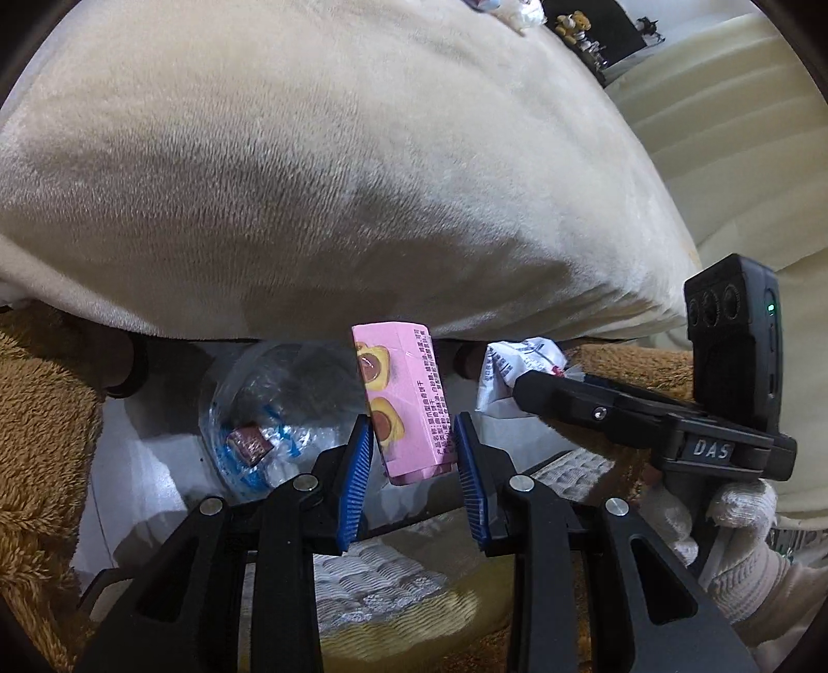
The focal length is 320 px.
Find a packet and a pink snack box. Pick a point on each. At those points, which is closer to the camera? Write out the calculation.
Packet: pixel (510, 370), depth ~ 14.1 cm
Pink snack box: pixel (401, 399), depth ~ 11.4 cm
Compare the depths: 11.4 < 14.1
Closer to the camera: pink snack box
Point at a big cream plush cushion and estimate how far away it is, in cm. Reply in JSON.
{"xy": [337, 171], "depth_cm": 9.5}
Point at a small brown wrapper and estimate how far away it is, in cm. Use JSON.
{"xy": [250, 444], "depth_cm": 41.3}
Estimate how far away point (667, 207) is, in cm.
43.8
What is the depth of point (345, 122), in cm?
8.8
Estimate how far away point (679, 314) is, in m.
0.420
